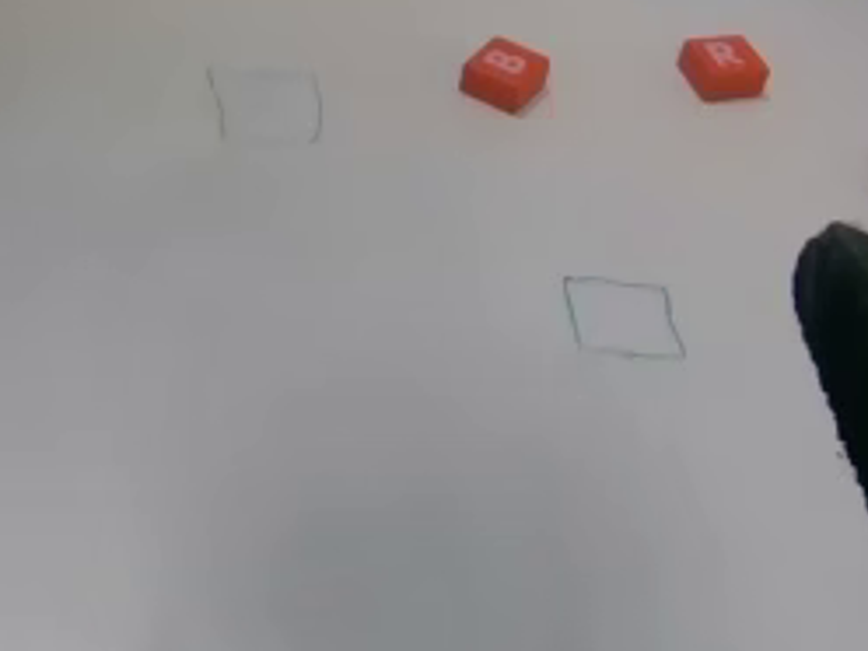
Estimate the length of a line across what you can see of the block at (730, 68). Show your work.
Real size ~ 3.9 cm
Edge pixels: (680, 68), (768, 68)
Apparent size = 768 - 680 = 88 px
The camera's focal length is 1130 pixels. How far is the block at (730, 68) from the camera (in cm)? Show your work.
Depth = focal length * real size / apparent size = 1130 * 3.9 / 88 = 50.1 cm
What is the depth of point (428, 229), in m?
0.455
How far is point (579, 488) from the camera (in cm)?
37.2
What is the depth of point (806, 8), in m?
0.583
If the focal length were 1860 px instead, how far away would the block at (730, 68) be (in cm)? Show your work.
Depth = focal length * real size / apparent size = 1860 * 3.9 / 88 = 82.4 cm
